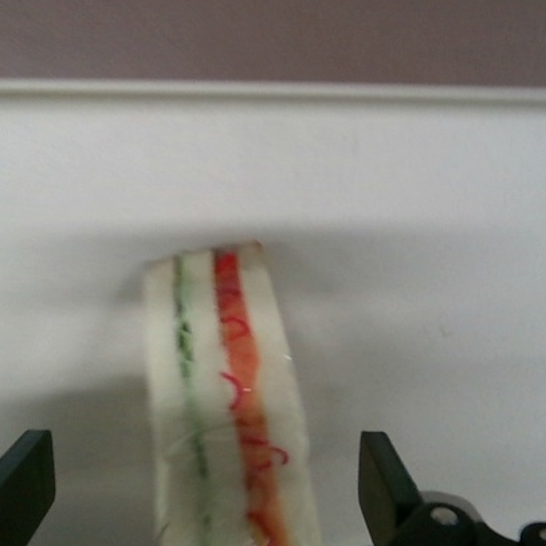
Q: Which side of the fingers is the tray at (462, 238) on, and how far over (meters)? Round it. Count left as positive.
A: -0.11
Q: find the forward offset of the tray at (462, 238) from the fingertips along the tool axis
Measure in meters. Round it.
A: 0.08
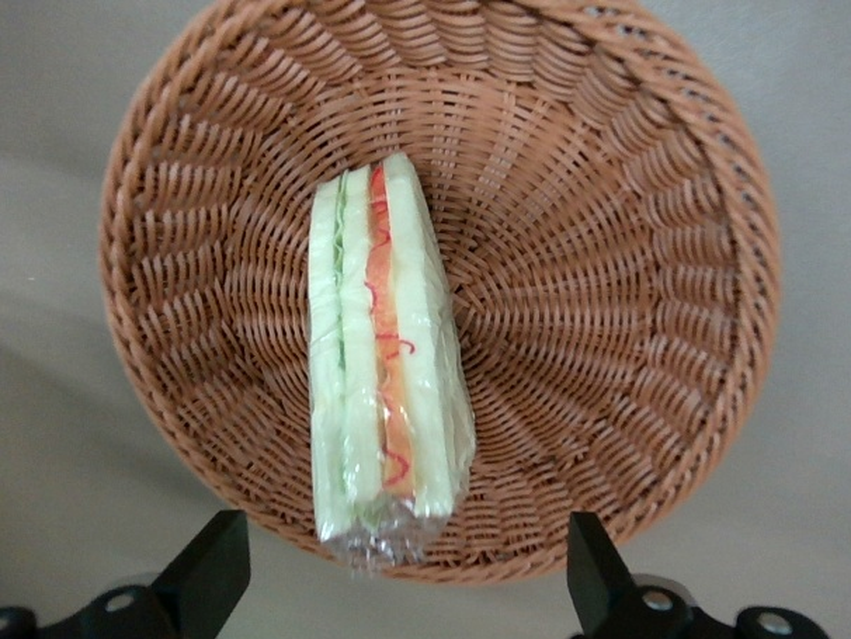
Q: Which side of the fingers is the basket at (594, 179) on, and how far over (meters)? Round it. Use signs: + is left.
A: -0.08
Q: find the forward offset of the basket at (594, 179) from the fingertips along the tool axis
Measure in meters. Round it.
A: 0.10
